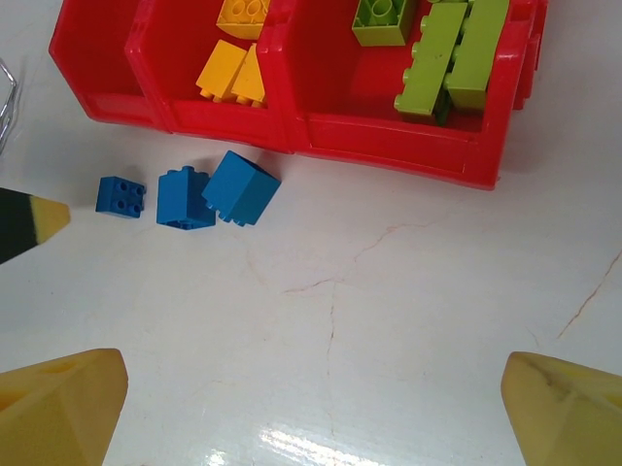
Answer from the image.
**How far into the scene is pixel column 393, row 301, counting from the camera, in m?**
roughly 0.227 metres

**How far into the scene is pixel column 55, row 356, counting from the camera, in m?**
roughly 0.376 metres

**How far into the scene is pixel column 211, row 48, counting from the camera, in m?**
roughly 0.303 metres

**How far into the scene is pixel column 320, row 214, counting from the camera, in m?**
roughly 0.260 metres

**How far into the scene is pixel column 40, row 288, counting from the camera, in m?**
roughly 0.409 metres

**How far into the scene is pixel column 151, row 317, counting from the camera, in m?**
roughly 0.321 metres

